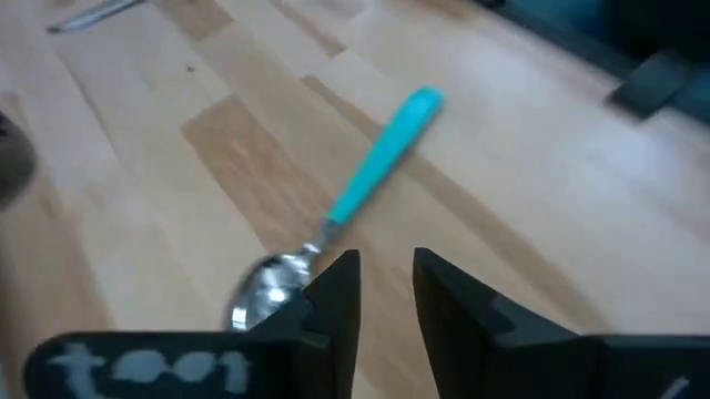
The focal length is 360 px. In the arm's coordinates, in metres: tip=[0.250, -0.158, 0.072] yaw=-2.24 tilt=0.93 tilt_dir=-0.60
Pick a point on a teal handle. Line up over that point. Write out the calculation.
Teal handle: at (417, 111)
Spot straight below the gripper: (394, 330)
Offset right in the image: about 0.023 m
Offset up in the image: about 0.126 m
Image right, in the arm's axes = (cos(yaw), sin(yaw)) = (cos(-2.24), sin(-2.24)) = (-0.620, -0.784)
Image up, in the arm's axes = (-sin(yaw), cos(yaw)) = (0.784, -0.620)
Move = offset right * image right + offset up * image up = 0.023 * (-0.620, -0.784) + 0.126 * (0.784, -0.620) = (0.085, -0.096) m
Target = tip + move = (0.250, -0.158) + (0.085, -0.096) = (0.335, -0.254) m
Length of the move = sqrt(0.085^2 + (-0.096)^2) = 0.128 m
Lined up to begin with (within 0.02 m)? 0.128 >= 0.02, so no
